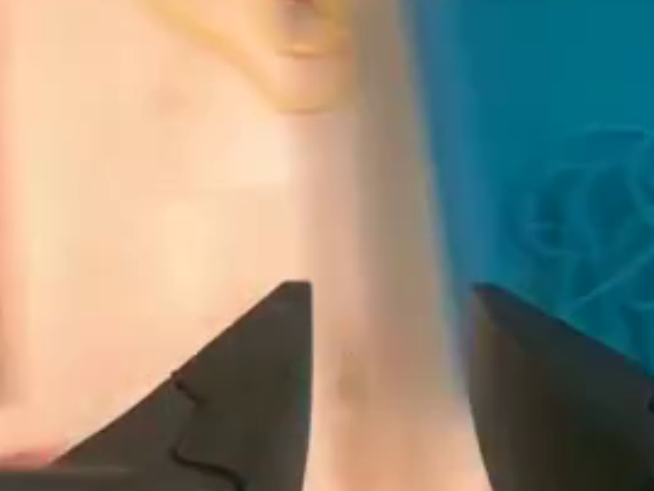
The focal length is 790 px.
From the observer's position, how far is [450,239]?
24.3 centimetres

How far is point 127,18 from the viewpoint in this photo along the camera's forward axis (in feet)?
0.791

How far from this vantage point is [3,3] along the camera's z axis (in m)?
0.238

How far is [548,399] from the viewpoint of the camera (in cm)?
8.0

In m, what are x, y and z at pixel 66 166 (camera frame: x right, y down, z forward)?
(-0.079, -0.024, 0.237)

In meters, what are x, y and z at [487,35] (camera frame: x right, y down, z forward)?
(0.051, -0.067, 0.249)

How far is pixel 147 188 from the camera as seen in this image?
0.239m

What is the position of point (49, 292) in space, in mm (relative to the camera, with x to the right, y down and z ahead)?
(-82, 14, 234)

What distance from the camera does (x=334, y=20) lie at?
247 millimetres

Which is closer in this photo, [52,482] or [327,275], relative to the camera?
[52,482]

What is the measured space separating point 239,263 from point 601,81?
0.129 m

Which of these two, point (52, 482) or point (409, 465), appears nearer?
point (52, 482)

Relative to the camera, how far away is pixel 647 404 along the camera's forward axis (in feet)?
0.237

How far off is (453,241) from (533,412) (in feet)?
0.522

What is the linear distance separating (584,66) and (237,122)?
0.113 m

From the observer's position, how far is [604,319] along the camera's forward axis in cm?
24.5

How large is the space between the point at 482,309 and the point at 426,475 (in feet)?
0.509

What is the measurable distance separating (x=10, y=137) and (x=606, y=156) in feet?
0.606

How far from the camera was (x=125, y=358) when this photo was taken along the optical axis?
0.772 ft

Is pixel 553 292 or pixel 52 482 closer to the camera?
pixel 52 482
